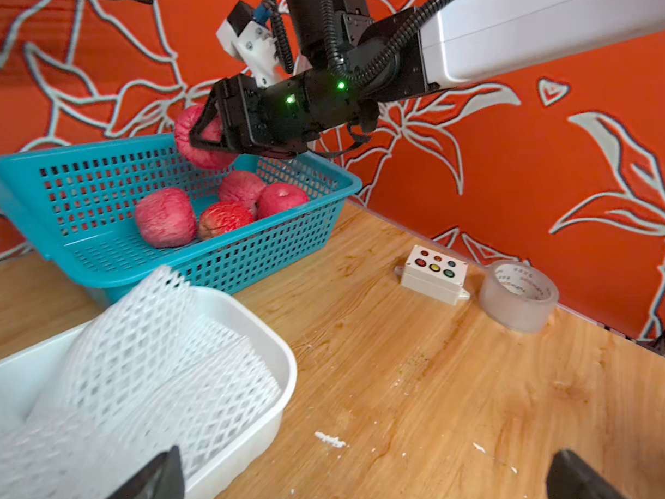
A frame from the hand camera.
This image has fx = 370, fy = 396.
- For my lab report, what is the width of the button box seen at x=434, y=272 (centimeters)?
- ~8.3 centimeters
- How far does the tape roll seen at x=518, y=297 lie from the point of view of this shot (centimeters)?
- ~46.8 centimeters
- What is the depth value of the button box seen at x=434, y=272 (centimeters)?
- ~50.0 centimeters
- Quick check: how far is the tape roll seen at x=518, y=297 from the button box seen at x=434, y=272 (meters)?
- ~0.109 meters
